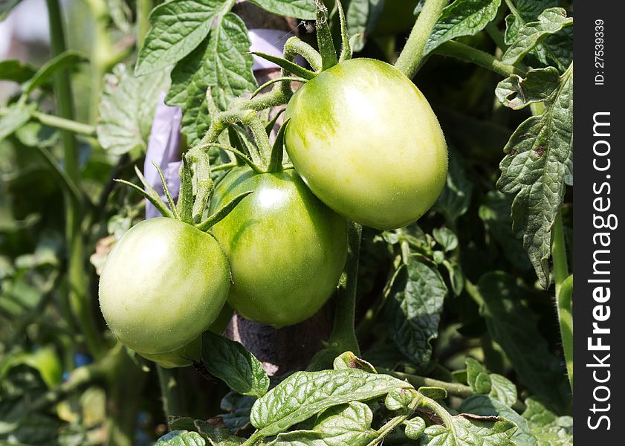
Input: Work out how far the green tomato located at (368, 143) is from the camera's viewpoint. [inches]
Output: 14.4 in.
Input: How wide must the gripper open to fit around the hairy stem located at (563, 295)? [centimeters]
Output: Around 0.7 cm across.
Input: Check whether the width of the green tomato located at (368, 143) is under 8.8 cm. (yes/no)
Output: yes
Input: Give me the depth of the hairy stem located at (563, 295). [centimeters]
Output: 42.7 cm from the camera.
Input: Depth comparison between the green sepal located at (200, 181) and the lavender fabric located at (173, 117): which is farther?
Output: The more distant is the lavender fabric.
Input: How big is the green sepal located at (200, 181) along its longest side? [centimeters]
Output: Estimated 2.5 cm.
